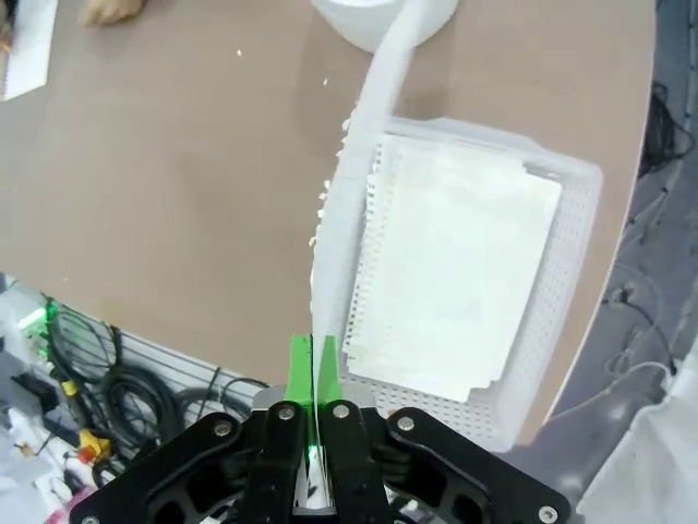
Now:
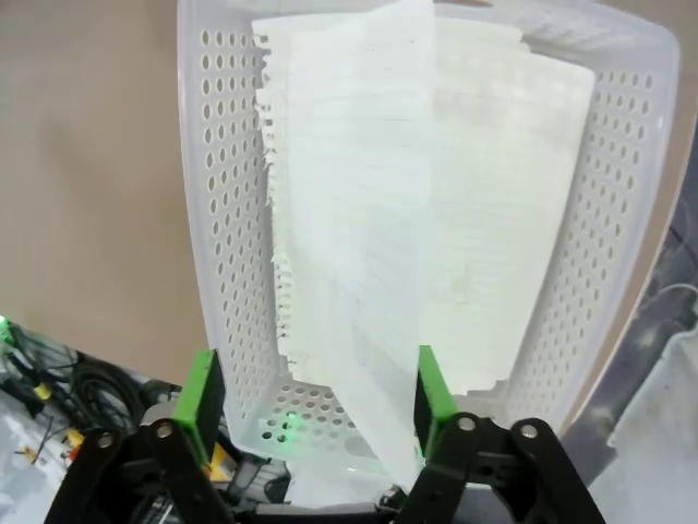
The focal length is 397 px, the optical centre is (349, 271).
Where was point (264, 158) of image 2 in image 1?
[365, 216]
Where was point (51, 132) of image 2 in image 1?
[190, 164]
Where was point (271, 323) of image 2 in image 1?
[343, 327]
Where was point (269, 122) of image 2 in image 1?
[372, 195]
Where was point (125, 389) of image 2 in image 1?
[159, 394]
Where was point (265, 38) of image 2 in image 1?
[380, 145]
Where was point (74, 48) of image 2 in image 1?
[227, 108]
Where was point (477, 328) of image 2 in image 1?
[479, 340]
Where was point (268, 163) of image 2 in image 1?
[367, 219]
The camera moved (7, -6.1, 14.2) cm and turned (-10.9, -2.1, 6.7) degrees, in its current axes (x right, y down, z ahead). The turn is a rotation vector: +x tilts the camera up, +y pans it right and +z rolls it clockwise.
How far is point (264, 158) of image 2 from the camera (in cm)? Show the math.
Match in image 1: (365, 216)
Lens distortion: small
With the camera's turn undone = (365, 216) rotated by (10.9, 2.1, -6.7) degrees = (369, 133)
Shift in x = 369 - 264 = 105 px
Pixels from centre = 369 - 349 = 20 px
Depth = (focal length · move right - pixels from centre · move ahead) / shift = (397 · 7 - 20 · 14.2) / 105 = (2779 - 284) / 105 = 2495 / 105 = 23.8 cm
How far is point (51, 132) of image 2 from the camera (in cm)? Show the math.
Match in image 1: (190, 164)
Lens distortion: too large to triangulate
Depth ≈ 25.6 cm
